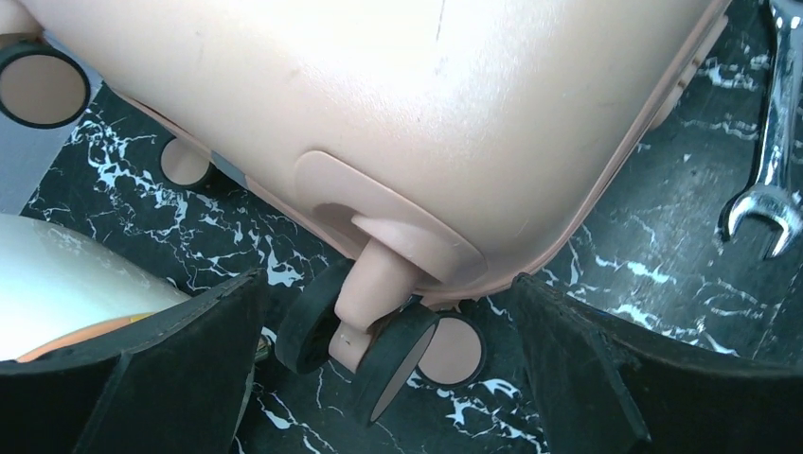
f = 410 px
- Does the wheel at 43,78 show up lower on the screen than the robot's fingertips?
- No.
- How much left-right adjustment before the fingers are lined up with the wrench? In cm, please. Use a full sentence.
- The side-to-side move that centers the gripper on the wrench is 27.7 centimeters to the right.
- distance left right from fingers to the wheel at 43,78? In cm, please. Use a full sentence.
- Taken left-right from the claw, the wheel at 43,78 is located 22.2 centimeters to the left.
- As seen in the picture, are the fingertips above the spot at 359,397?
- Yes.
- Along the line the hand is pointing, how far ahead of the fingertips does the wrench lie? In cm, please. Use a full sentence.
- Counting only the direction the gripper points, the wrench is ahead of the jaw tips by 12.6 centimeters.
